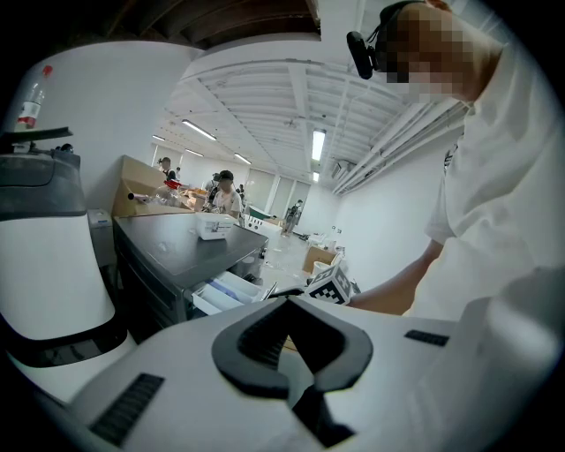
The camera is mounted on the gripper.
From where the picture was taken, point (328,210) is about 4.5 m away.
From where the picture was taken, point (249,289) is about 0.4 m away.
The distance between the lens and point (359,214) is 2.8 m.
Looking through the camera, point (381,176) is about 2.1 m away.
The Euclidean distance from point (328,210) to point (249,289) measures 4.4 m.
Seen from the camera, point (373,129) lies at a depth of 1.5 m.
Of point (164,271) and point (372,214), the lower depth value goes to point (164,271).
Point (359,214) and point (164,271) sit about 3.3 m from each other.
